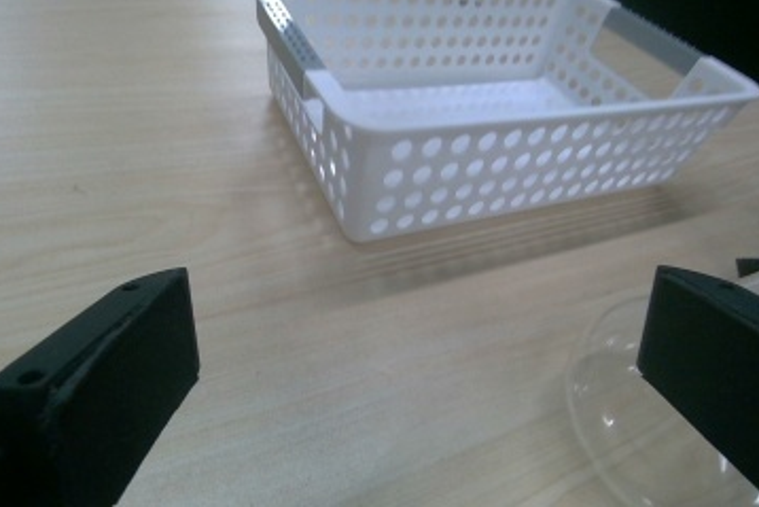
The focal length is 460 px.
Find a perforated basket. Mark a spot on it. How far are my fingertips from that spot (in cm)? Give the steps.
Where the fingertips would meet: pixel (410, 283), depth ~ 11.4 cm
Perforated basket: pixel (556, 141), depth ~ 22.0 cm
Ahead = object depth - fingertip depth = 22.0 - 11.4 = 10.6 cm
Right of the fingertips ~ 7.9 cm
Down from the fingertips ~ -6.1 cm
Distance = sqrt(ahead**2 + right**2 + down**2) = sqrt(10.6**2 + 7.9**2 + (-6.1)**2) = 14.6 cm
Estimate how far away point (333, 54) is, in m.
0.313
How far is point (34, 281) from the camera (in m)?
0.188
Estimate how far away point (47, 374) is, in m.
0.055
